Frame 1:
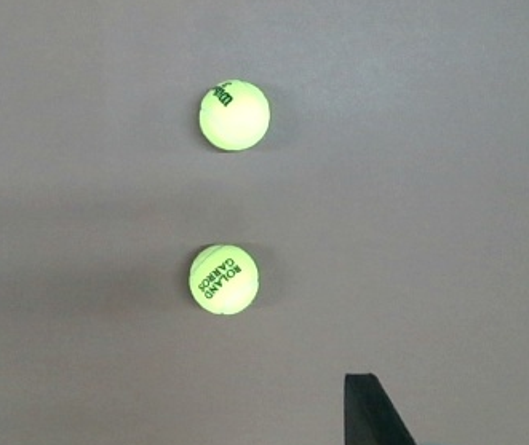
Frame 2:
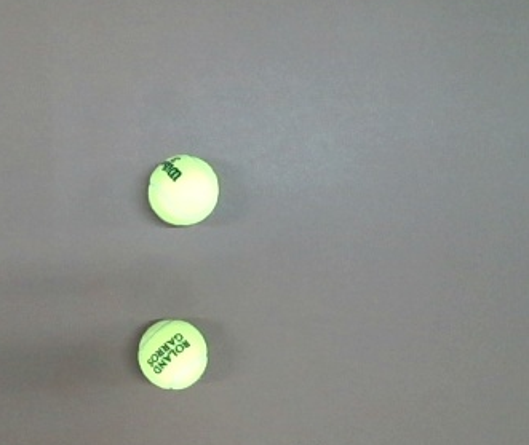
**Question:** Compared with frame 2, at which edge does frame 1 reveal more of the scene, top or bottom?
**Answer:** Bottom

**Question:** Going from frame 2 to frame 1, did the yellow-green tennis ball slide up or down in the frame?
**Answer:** Up

